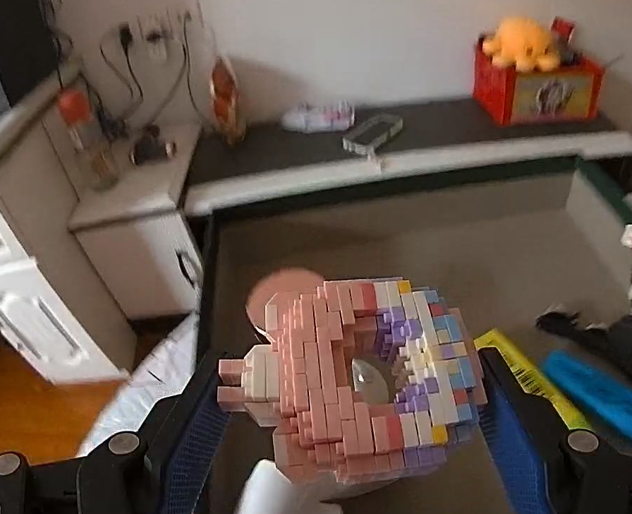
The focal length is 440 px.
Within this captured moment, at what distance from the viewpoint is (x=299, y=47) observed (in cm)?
103.8

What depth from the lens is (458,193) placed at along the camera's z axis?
0.292m

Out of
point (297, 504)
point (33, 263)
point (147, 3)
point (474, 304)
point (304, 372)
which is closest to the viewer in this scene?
point (304, 372)

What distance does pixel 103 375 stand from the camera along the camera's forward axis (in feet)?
3.521

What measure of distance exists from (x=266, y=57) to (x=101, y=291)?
0.745 m

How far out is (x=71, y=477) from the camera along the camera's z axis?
2.69 inches

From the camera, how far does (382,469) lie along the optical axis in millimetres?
79

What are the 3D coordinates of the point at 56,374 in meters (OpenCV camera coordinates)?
(-0.747, 0.338, 1.055)

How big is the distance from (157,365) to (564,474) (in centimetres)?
25.5

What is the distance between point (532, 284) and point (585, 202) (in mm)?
83

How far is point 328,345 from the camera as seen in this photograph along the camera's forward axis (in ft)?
0.313

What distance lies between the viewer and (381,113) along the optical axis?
110.2 centimetres

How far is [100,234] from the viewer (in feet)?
3.051

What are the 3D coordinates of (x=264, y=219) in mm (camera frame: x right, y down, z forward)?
(-35, -25, 291)

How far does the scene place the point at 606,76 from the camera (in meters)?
1.106

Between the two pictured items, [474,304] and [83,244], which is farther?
[83,244]

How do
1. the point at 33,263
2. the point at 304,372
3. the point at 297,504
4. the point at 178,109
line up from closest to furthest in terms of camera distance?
the point at 304,372, the point at 297,504, the point at 33,263, the point at 178,109

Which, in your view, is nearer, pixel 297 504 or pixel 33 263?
pixel 297 504

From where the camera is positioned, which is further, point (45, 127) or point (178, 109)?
point (178, 109)

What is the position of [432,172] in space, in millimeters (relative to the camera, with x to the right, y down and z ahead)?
(78, -57, 282)

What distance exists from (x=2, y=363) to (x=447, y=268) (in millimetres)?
1495

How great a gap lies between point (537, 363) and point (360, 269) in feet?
0.441

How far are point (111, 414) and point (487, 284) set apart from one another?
261 millimetres
